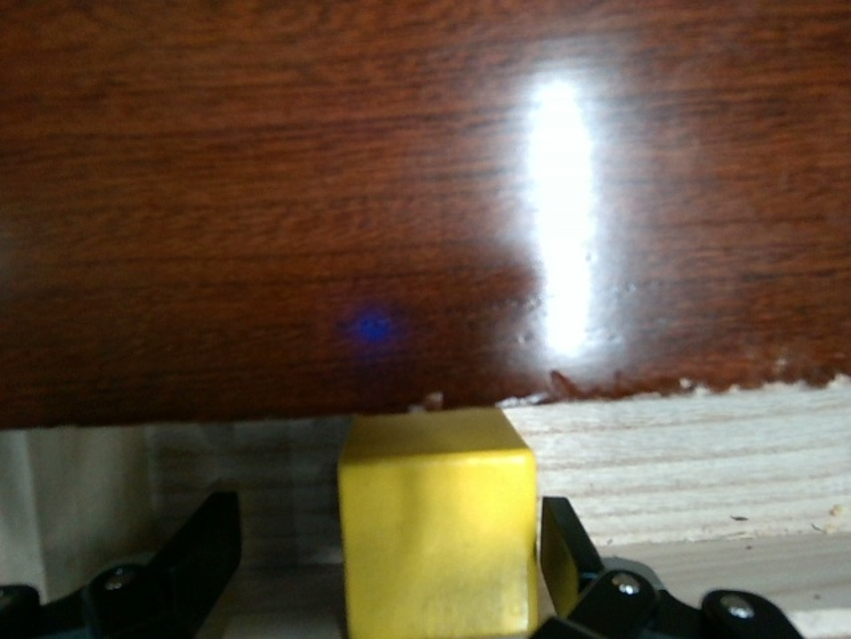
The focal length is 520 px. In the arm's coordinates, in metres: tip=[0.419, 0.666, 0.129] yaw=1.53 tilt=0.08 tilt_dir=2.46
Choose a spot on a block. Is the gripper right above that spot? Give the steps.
Block: pixel (436, 519)
Where the gripper would land: (395, 509)
Offset right in the image ≈ 0.011 m
Offset up in the image ≈ 0.010 m
Image right, in the arm's axes = (cos(yaw), sin(yaw)) = (cos(1.53), sin(1.53)) = (0.041, 0.999)
Image up, in the arm's axes = (-sin(yaw), cos(yaw)) = (-0.999, 0.041)
Move = offset right × image right + offset up × image up = 0.011 × (0.041, 0.999) + 0.010 × (-0.999, 0.041) = (-0.010, 0.011) m
Target = tip + move = (0.419, 0.666) + (-0.010, 0.011) = (0.409, 0.677) m
Distance to move = √((-0.010)² + 0.011²) = 0.015 m
Lined up (within 0.02 m)? 0.015 < 0.02, so yes
